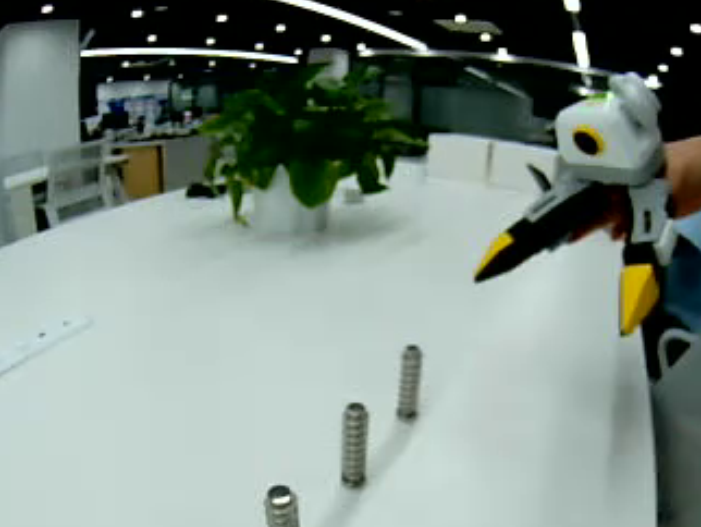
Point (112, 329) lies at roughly 46.3 cm from the camera.
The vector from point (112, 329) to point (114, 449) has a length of 21.1 cm.
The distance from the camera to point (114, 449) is 28.4 cm.
